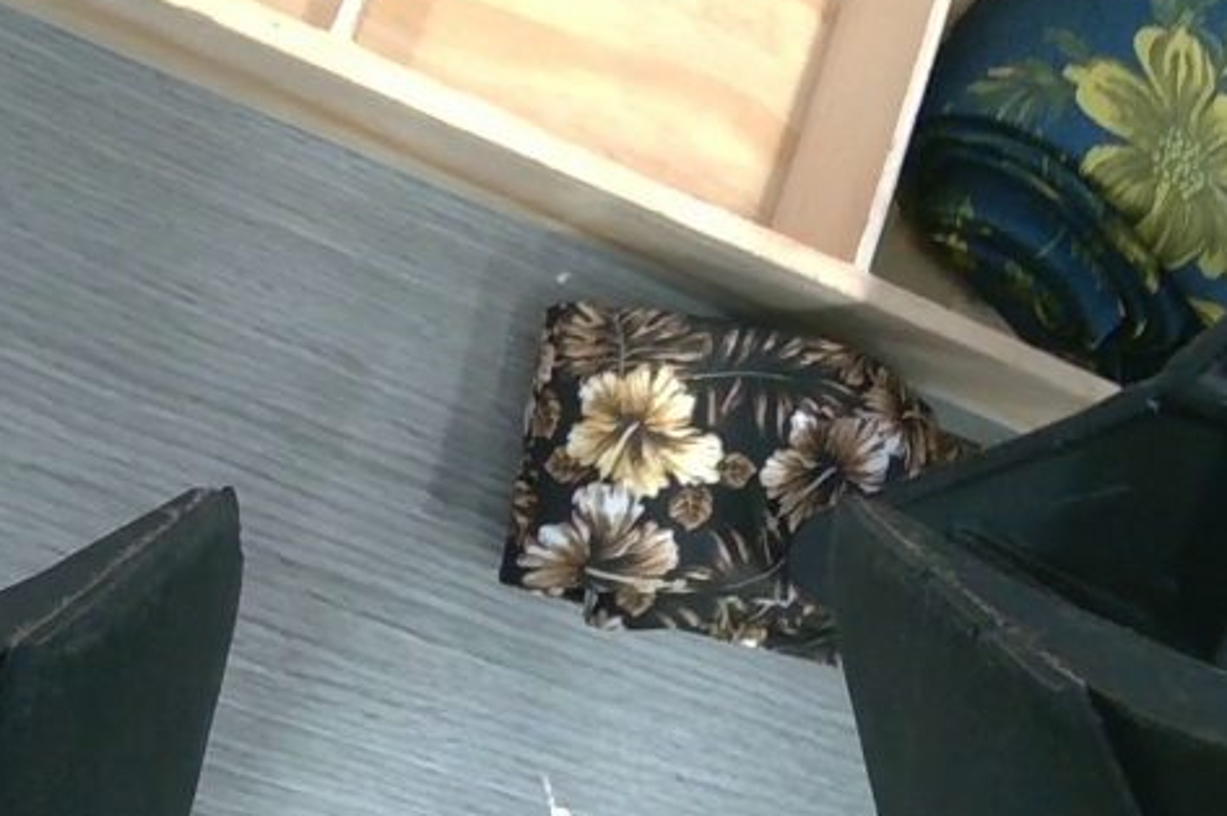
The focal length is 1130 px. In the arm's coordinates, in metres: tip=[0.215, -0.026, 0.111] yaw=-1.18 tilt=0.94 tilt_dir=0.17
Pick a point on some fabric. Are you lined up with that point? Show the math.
Fabric: at (716, 427)
Spot straight below the gripper: (406, 482)
Offset right in the image ≈ 0.052 m
Offset up in the image ≈ 0.012 m
Image right, in the arm's axes = (cos(yaw), sin(yaw)) = (cos(-1.18), sin(-1.18)) = (0.381, -0.925)
Image up, in the arm's axes = (-sin(yaw), cos(yaw)) = (0.925, 0.381)
Move = offset right · image right + offset up · image up = 0.052 · (0.381, -0.925) + 0.012 · (0.925, 0.381) = (0.031, -0.044) m
Goal = tip + move = (0.215, -0.026) + (0.031, -0.044) = (0.246, -0.070) m
Distance to move = √(0.031² + (-0.044)²) = 0.054 m
Lined up (within 0.02 m)? 0.054 ≥ 0.02, so no
